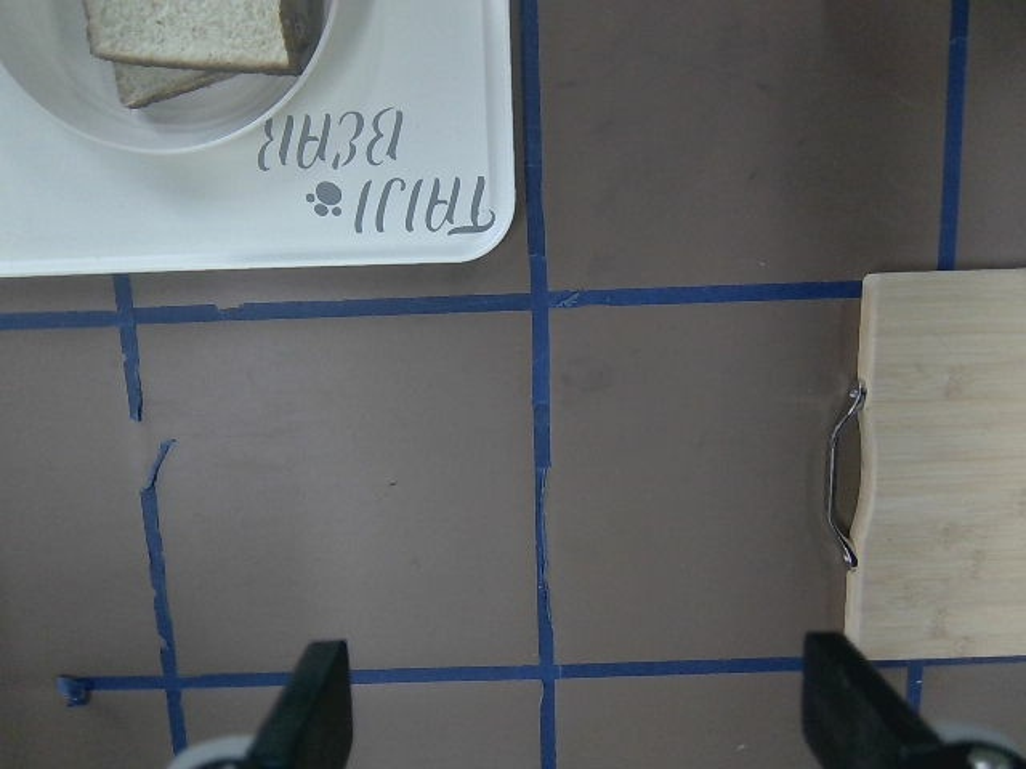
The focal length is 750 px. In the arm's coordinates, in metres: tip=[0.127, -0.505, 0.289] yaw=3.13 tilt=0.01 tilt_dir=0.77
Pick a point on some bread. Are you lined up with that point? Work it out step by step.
Bread: pixel (233, 36)
Spot straight below the gripper: (540, 423)
Gap right in the picture ≈ -0.153 m
Gap up in the picture ≈ 0.212 m
Picture right, in the arm's axes = (cos(yaw), sin(yaw)) = (cos(3.13), sin(3.13)) = (-1.000, 0.012)
Picture up, in the arm's axes = (-sin(yaw), cos(yaw)) = (-0.012, -1.000)
Move = gap right × picture right + gap up × picture up = -0.153 × (-1.000, 0.012) + 0.212 × (-0.012, -1.000) = (0.150, -0.214) m
Goal = tip + move = (0.127, -0.505) + (0.150, -0.214) = (0.277, -0.719) m
Distance to move = √(0.150² + (-0.214)²) = 0.261 m
Lined up (within 0.02 m)? 0.261 ≥ 0.02, so no
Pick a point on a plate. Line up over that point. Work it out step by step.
Plate: pixel (44, 47)
Spot straight below the gripper: (540, 423)
Gap right in the picture ≈ -0.274 m
Gap up in the picture ≈ 0.221 m
Picture right, in the arm's axes = (cos(yaw), sin(yaw)) = (cos(3.13), sin(3.13)) = (-1.000, 0.012)
Picture up, in the arm's axes = (-sin(yaw), cos(yaw)) = (-0.012, -1.000)
Move = gap right × picture right + gap up × picture up = -0.274 × (-1.000, 0.012) + 0.221 × (-0.012, -1.000) = (0.271, -0.224) m
Goal = tip + move = (0.127, -0.505) + (0.271, -0.224) = (0.398, -0.729) m
Distance to move = √(0.271² + (-0.224)²) = 0.352 m
Lined up already (within 0.02 m)? 0.352 ≥ 0.02, so no
